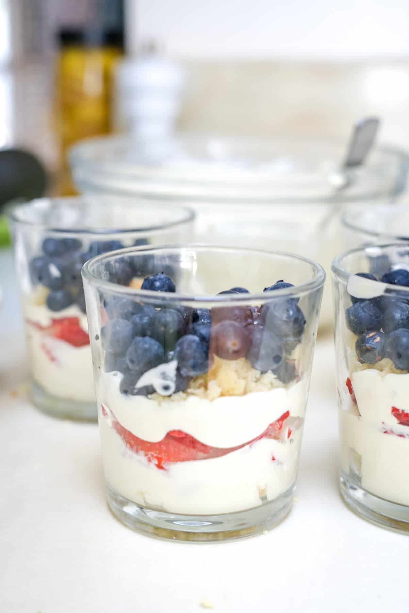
I'm about to grab the blueberry @ (265, 350). How wide is it?
Answer: 15 millimetres
I'm about to grab the glass cup @ (202, 385). How wide is it?
Options: 16 millimetres | 35 millimetres | 75 millimetres | 159 millimetres
Answer: 75 millimetres
The cluster of blueberry @ (198, 335), length end to end?
Options: 150 millimetres | 69 millimetres
Answer: 69 millimetres
Length of the glass rim @ (204, 298) (longest side)?
Options: 85 millimetres | 51 millimetres | 140 millimetres | 232 millimetres
Answer: 85 millimetres
Along the viewing direction, how far away is the glass rim @ (204, 298)?
Options: 224 millimetres | 1048 millimetres | 375 millimetres | 627 millimetres
Answer: 375 millimetres
